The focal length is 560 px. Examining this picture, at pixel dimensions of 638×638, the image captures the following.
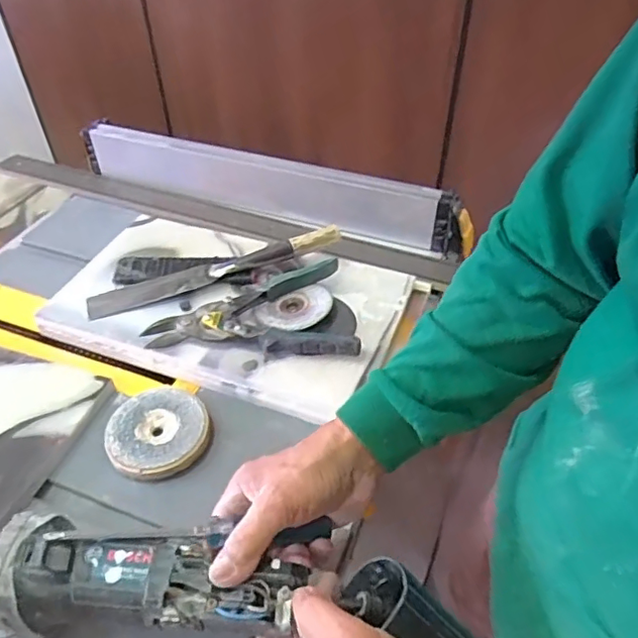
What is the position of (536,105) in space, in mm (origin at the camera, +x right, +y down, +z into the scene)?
(479, -470, 1242)

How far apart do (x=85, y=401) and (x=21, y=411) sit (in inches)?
2.50

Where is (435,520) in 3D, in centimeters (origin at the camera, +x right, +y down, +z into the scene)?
(27.8, 48.1, 134.6)

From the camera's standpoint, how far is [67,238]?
2.746 ft

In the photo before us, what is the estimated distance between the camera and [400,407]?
42.1 centimetres

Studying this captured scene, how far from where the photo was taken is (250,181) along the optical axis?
85.1 cm

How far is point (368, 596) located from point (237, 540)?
0.100 meters

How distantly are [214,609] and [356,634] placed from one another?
0.105 meters

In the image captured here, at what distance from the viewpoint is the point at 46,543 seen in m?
0.395

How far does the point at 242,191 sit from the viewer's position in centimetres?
86.4

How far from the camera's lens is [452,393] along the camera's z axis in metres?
0.420

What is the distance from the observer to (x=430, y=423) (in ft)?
1.372

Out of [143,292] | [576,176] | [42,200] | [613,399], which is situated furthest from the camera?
[42,200]

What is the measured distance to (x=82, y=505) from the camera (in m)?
0.538

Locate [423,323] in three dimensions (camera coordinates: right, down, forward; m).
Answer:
(0.083, 0.004, 0.445)

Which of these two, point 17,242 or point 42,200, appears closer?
point 17,242

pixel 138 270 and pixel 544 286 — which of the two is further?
pixel 138 270

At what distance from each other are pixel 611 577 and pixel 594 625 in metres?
0.058

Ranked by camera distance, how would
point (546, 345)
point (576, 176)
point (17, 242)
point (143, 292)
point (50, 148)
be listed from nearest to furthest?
point (576, 176) → point (546, 345) → point (143, 292) → point (17, 242) → point (50, 148)

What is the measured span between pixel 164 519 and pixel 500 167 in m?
1.104

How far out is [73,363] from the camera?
2.132 ft

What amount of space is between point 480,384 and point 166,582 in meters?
0.262
